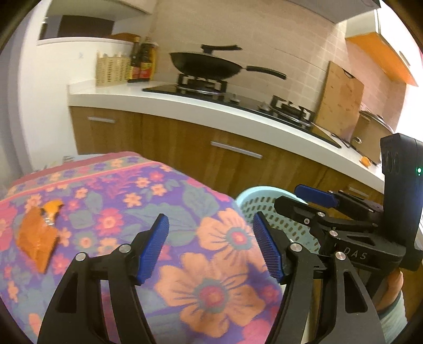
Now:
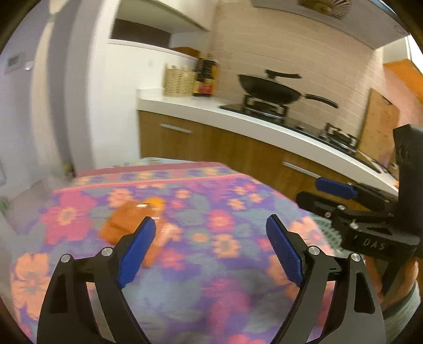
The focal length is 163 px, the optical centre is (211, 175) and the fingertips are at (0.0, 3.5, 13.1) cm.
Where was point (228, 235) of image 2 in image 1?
[113, 239]
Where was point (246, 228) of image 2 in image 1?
[136, 229]
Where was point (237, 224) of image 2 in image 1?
[126, 225]
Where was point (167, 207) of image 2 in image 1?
[64, 209]
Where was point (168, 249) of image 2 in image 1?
[58, 255]
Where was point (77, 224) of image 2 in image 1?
[5, 235]
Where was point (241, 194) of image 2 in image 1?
[142, 186]
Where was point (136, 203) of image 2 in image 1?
[37, 209]
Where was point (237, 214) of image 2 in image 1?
[129, 212]
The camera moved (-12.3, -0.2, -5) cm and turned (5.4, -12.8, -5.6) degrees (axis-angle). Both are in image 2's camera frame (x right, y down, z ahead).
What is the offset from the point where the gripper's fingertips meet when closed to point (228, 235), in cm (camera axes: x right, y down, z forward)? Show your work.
Match in image 1: (113, 239)
Lens distortion: too large to triangulate
Depth by eye: about 24.1 cm
Right of the camera: about 2.6 cm
Down from the camera: about 9.4 cm
From the fingertips = (right, down, depth) - fingertips = (2.6, 9.4, 24.1) - (0.0, 3.5, 13.1) = (2.6, 5.9, 11.0) cm
Would closing now pinch that exact spot? no
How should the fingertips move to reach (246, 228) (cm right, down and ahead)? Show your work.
Match in image 1: (136, 229)
Lens distortion: too large to triangulate
Depth by eye: about 25.8 cm
Right of the camera: about 5.9 cm
Down from the camera: about 8.9 cm
From the fingertips = (right, down, depth) - fingertips = (5.9, 8.9, 25.8) - (0.0, 3.5, 13.1) = (5.9, 5.4, 12.7) cm
Would closing now pinch that exact spot? no
